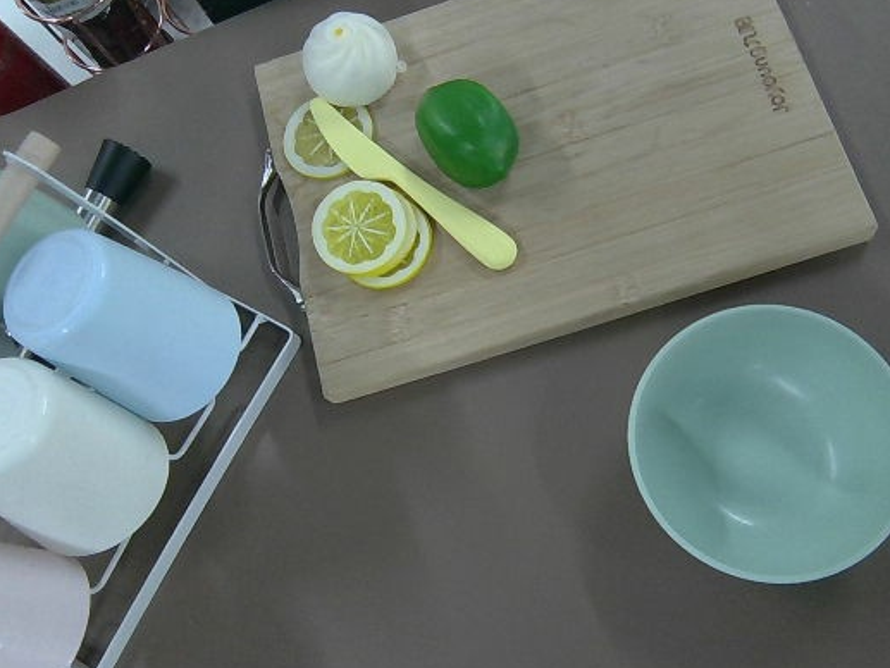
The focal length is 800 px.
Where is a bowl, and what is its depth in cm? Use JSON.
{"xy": [775, 438], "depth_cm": 43.5}
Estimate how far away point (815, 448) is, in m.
0.427
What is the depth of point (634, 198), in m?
0.469
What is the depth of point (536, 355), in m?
0.469
